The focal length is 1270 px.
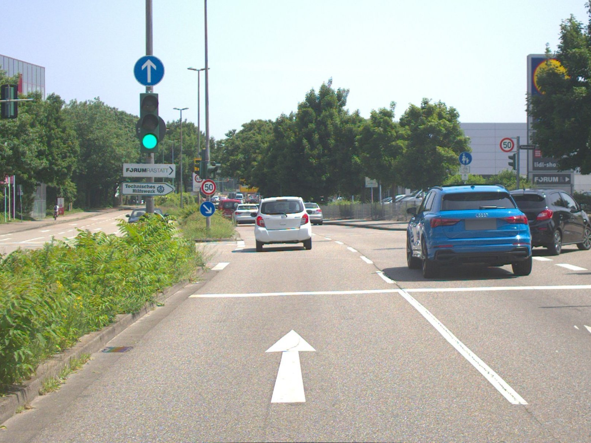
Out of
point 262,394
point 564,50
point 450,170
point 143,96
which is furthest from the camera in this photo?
point 450,170

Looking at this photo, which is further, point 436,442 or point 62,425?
point 62,425

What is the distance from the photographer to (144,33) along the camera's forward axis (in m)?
24.2

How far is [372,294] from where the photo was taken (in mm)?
18781

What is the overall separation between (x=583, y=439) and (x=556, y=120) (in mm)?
43188

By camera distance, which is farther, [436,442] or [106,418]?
[106,418]

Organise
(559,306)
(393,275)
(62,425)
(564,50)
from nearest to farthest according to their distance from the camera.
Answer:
1. (62,425)
2. (559,306)
3. (393,275)
4. (564,50)

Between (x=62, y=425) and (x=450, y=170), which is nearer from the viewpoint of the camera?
(x=62, y=425)

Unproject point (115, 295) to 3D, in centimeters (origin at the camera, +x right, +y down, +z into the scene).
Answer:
(-194, 79, 1365)

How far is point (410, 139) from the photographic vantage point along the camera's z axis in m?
78.9

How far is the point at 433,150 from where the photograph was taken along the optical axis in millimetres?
68645

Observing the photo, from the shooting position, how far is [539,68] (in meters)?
57.2

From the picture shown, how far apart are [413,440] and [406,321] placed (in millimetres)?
7032

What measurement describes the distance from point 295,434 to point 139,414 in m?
1.34

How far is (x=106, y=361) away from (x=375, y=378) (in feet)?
9.02

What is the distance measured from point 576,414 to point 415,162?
59617 mm

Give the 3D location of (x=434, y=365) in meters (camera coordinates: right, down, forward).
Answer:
(1.22, 1.26, 11.18)

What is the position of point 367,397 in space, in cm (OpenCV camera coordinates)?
(54, 131, 950)

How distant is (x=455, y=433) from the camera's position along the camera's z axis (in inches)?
316

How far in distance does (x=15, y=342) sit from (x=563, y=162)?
166 feet

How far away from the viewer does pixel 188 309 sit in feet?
56.1

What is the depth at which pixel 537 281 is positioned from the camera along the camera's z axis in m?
20.5

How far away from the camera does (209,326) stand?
580 inches
